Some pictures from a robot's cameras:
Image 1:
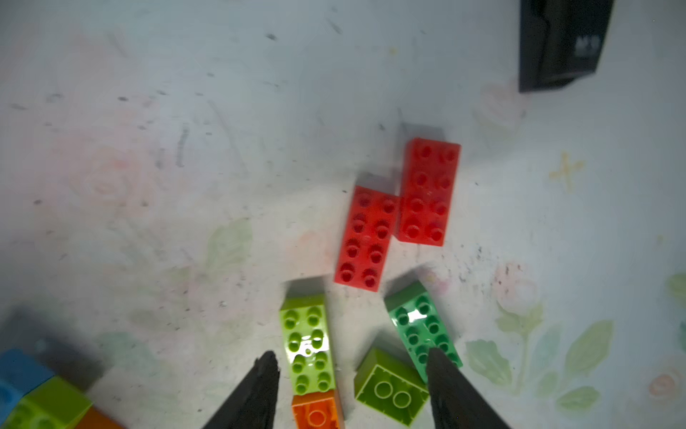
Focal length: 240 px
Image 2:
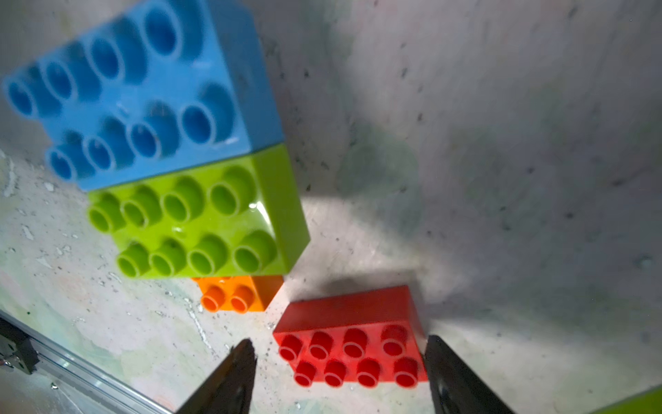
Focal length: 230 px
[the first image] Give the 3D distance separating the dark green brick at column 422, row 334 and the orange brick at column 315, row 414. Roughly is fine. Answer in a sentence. I get 0.10 meters.
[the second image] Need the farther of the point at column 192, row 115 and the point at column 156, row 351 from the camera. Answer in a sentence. The point at column 156, row 351 is farther.
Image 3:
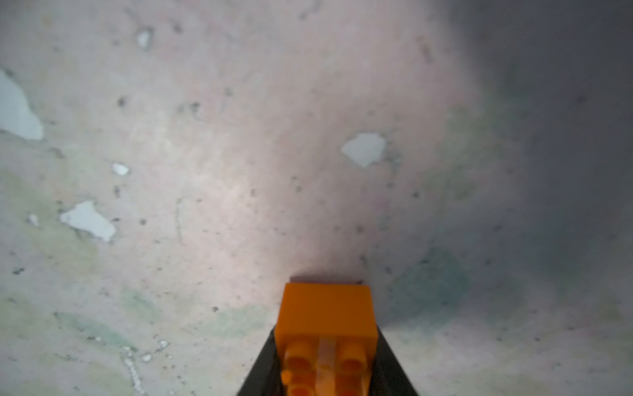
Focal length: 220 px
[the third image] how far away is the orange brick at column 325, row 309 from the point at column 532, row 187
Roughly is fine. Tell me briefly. Straight line: 0.08 meters.
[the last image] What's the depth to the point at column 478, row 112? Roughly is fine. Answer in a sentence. That's 0.06 meters.
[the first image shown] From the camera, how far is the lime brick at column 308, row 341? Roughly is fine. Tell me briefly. Looks like 0.18 meters.
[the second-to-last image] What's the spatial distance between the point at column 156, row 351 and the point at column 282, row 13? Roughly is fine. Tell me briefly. Estimated: 0.24 meters.
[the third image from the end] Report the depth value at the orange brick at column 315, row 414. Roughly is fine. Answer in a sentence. The orange brick at column 315, row 414 sits about 0.18 meters away.
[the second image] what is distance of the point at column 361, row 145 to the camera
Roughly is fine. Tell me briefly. Close to 0.08 meters.
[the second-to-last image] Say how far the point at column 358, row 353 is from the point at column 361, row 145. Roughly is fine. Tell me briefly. Close to 0.08 meters.
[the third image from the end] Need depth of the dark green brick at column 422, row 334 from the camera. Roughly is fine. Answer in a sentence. That's 0.18 meters.
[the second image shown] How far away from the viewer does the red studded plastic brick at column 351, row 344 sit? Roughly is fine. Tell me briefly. Depth: 0.09 meters.
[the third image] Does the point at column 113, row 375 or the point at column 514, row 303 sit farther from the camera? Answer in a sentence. The point at column 113, row 375 is more distant.
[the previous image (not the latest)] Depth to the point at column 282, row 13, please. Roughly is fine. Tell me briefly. 0.08 meters from the camera.
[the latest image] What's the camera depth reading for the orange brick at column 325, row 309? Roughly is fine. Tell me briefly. Maybe 0.08 meters.
